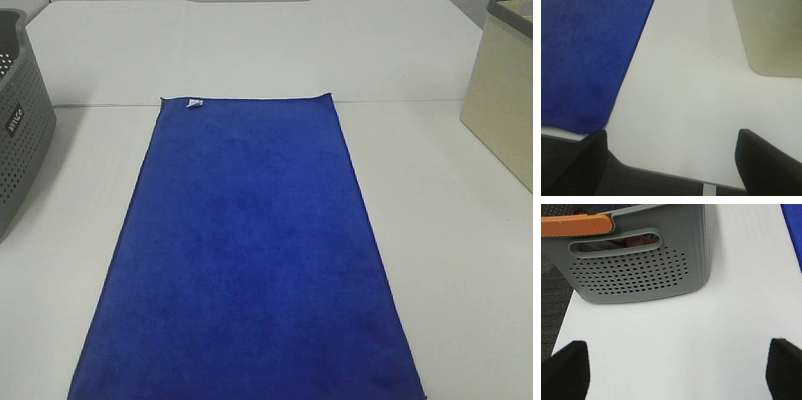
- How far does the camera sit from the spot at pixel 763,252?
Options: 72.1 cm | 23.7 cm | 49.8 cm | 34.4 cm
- 49.8 cm
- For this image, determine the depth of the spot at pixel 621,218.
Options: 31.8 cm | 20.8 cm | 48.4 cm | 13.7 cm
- 31.8 cm
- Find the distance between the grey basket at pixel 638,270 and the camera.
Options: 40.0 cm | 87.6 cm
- 40.0 cm
